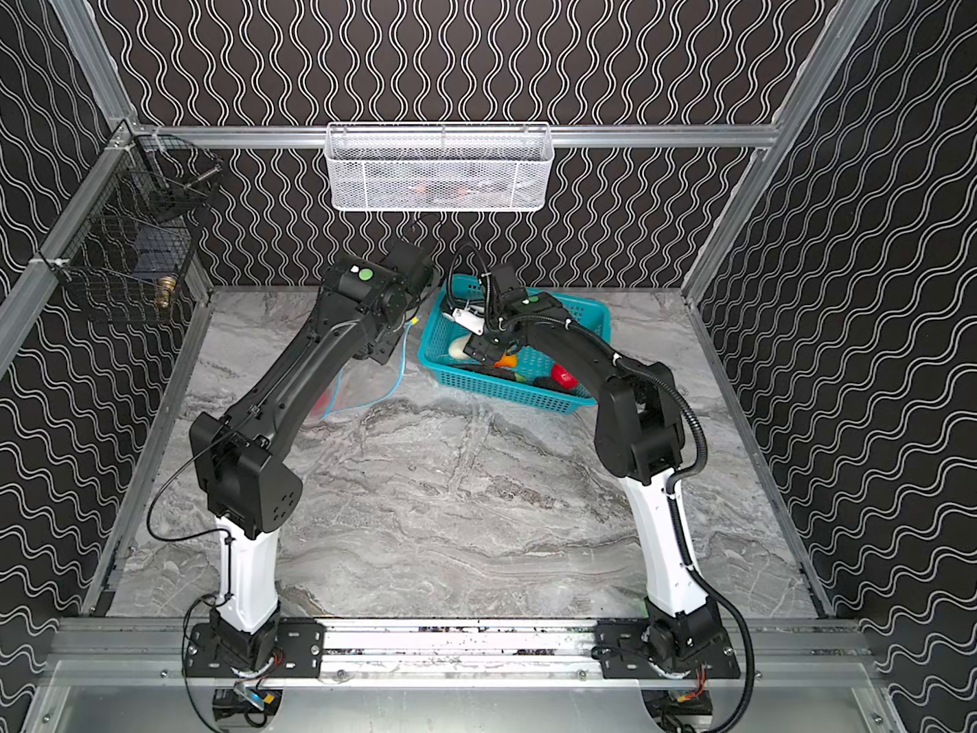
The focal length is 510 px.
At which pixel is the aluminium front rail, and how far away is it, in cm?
(382, 674), 75.2 cm
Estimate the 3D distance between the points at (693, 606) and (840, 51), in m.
0.88
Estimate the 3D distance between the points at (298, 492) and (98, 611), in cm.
53.7
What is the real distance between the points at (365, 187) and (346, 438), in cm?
46.6
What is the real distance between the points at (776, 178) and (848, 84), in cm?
19.3
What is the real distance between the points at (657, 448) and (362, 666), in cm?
52.4
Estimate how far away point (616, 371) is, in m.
0.64
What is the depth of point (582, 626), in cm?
79.0
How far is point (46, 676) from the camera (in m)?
0.74
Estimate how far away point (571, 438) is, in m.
0.98
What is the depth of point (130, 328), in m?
0.97
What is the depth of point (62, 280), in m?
0.73
